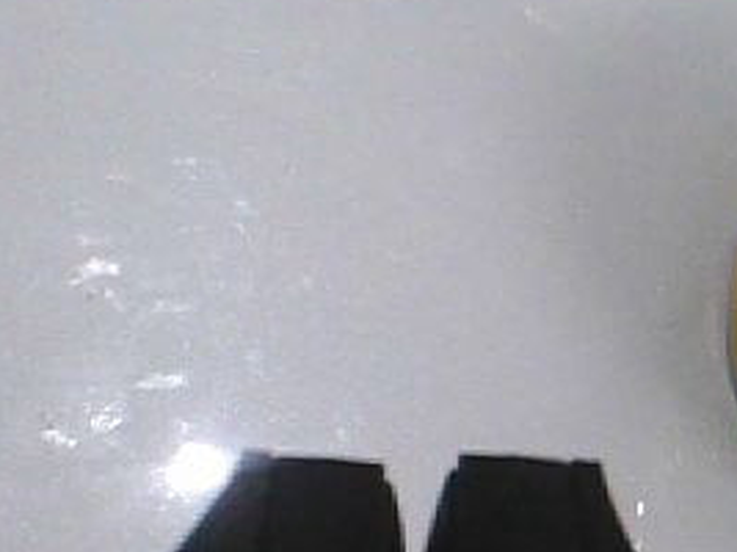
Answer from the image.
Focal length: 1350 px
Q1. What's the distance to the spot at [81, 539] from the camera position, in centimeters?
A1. Its depth is about 36.9 centimeters.

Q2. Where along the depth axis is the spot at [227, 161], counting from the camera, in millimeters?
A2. Close to 459 millimeters.

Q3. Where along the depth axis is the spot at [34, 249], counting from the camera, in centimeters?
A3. Close to 42.8 centimeters.

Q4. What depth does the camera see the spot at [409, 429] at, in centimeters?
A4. Roughly 39.8 centimeters.

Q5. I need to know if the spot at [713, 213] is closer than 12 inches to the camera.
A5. no

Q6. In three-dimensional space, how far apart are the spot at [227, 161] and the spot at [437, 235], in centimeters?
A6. Estimated: 7.6 centimeters.

